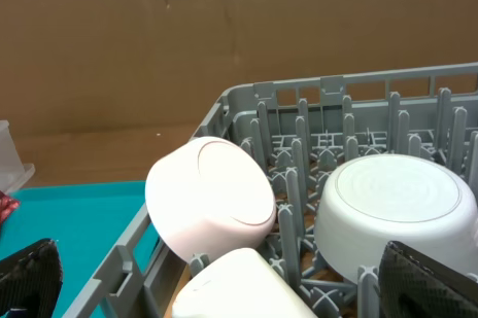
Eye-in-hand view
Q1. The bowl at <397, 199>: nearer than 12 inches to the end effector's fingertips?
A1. Yes

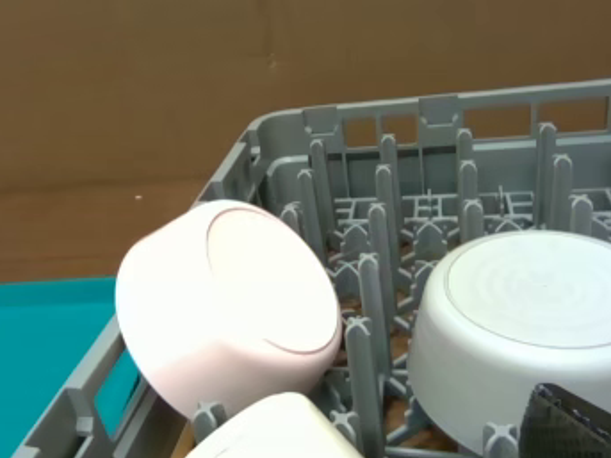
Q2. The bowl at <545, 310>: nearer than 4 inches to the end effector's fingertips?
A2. No

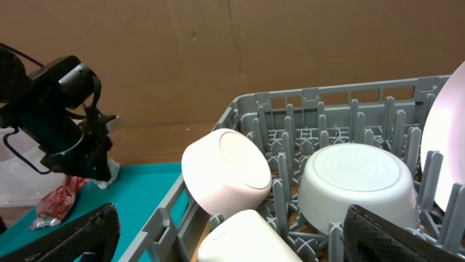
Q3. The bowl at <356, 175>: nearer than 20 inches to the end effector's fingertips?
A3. Yes

